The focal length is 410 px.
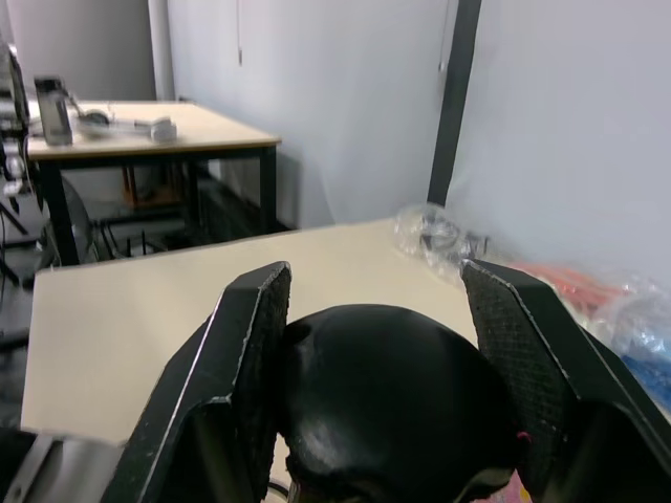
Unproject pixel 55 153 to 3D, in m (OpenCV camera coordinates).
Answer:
(-0.769, -0.260, 1.116)

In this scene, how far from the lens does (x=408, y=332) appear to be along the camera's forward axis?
79 mm

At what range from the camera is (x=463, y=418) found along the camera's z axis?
6.6 cm

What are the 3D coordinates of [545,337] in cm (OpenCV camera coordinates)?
(3.3, 1.4, 6.3)

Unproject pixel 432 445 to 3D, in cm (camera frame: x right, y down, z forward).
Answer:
(1.5, 3.0, 6.2)

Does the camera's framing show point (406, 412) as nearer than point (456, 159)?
Yes

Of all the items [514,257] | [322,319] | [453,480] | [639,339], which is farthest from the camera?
[514,257]

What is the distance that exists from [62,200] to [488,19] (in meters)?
1.209

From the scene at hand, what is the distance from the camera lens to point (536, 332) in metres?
0.065

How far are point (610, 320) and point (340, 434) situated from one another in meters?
0.615

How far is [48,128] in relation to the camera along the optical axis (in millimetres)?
1144

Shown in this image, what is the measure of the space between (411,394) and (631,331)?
1.964ft

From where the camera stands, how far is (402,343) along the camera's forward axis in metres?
0.076

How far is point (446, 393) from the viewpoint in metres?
0.069

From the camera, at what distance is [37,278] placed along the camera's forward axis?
651 millimetres

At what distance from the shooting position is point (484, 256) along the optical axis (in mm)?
759

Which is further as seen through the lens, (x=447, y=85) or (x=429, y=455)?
(x=447, y=85)

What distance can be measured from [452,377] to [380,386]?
14 mm

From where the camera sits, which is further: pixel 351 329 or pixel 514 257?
pixel 514 257

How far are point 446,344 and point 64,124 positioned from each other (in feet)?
4.567

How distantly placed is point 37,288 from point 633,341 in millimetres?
849

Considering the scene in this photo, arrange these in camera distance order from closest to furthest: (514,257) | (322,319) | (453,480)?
1. (453,480)
2. (322,319)
3. (514,257)

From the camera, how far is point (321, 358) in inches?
2.85
